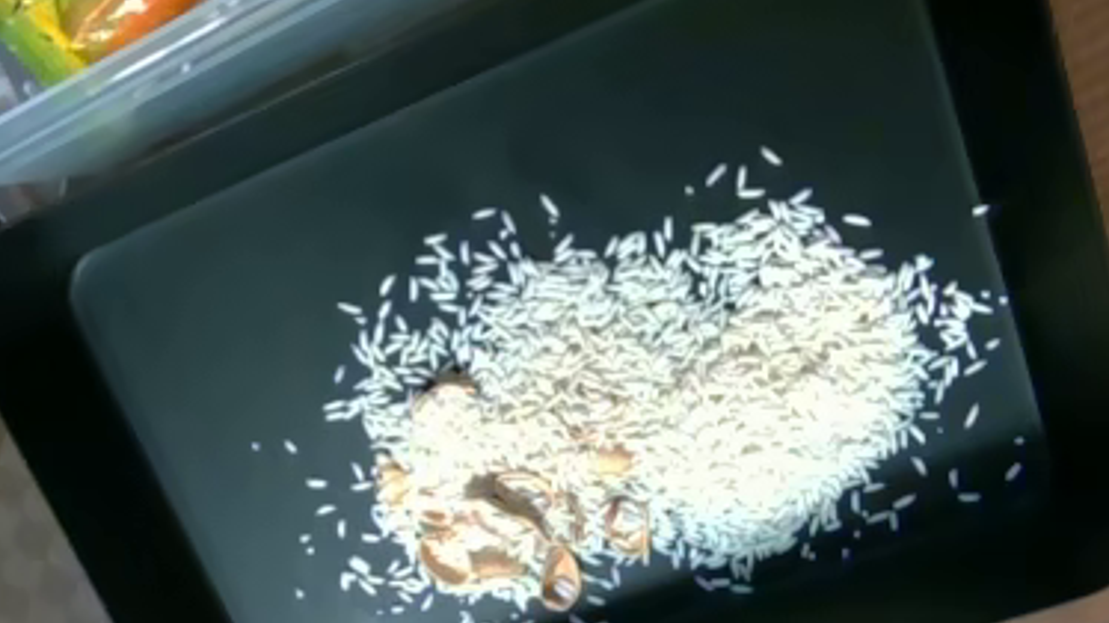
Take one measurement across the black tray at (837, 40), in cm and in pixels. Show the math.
Actual span ~ 27.4 cm
Opposite edges: (51, 503), (1091, 191)
Span in the image = sqrt((1091 - 51)**2 + (503 - 191)**2) = 1086 px
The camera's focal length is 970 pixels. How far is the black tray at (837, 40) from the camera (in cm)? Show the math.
Depth = focal length * actual span / span in the image = 970 * 27.4 / 1086 = 24.5 cm
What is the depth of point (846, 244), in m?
0.256
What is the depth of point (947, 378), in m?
0.264
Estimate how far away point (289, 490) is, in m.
0.294
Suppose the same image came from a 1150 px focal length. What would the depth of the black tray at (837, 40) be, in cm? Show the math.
Depth = focal length * actual span / span in the image = 1150 * 27.4 / 1086 = 29.0 cm
